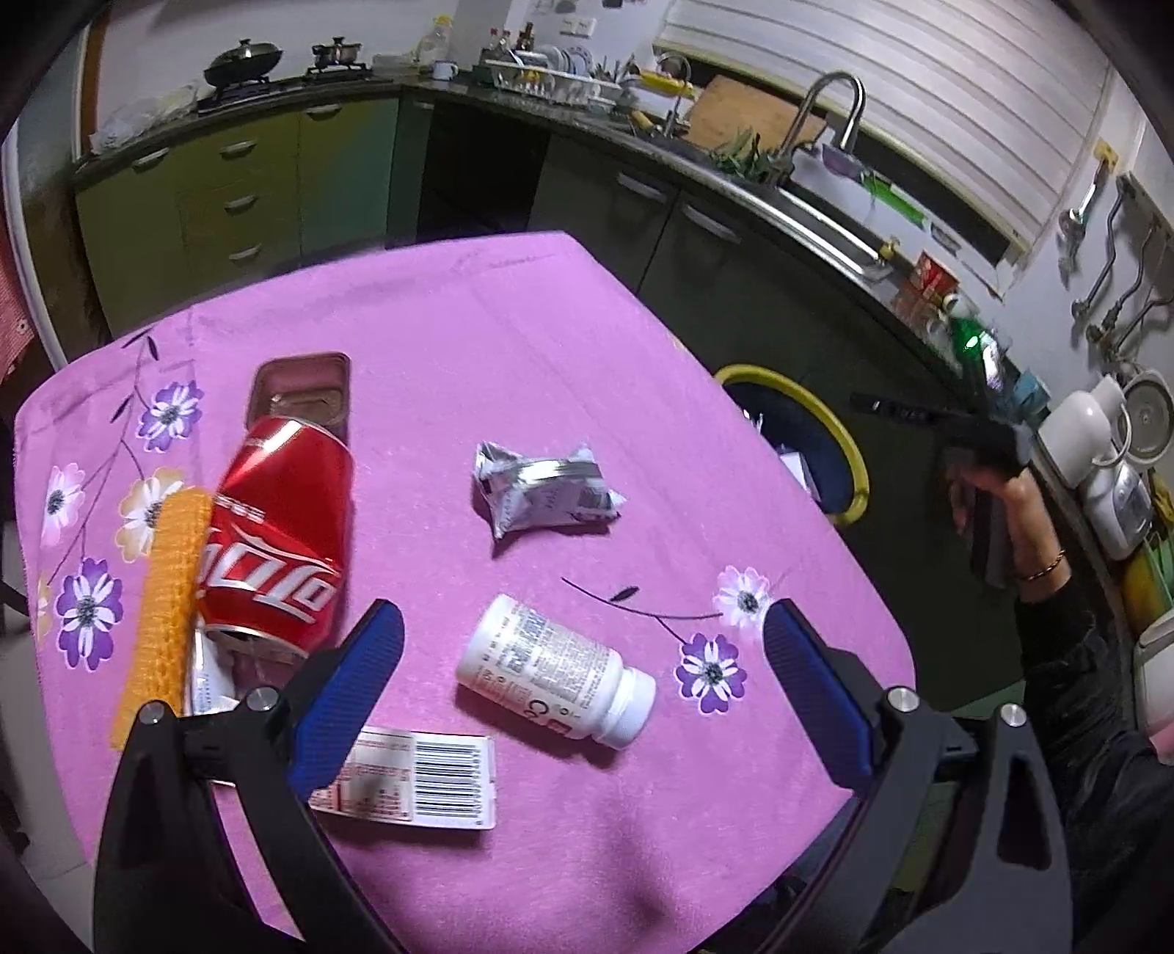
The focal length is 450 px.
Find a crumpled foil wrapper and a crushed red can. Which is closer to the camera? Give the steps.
Crumpled foil wrapper: pixel (547, 492), depth ≈ 24.2 cm
Crushed red can: pixel (274, 543), depth ≈ 16.1 cm
Comparison: 16.1 < 24.2
Answer: crushed red can
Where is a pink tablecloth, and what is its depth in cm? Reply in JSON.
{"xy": [513, 352], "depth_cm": 34.6}
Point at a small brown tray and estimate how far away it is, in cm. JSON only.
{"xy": [301, 386], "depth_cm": 25.6}
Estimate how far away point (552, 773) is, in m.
0.18
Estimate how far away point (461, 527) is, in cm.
24.9
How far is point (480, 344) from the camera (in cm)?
34.1
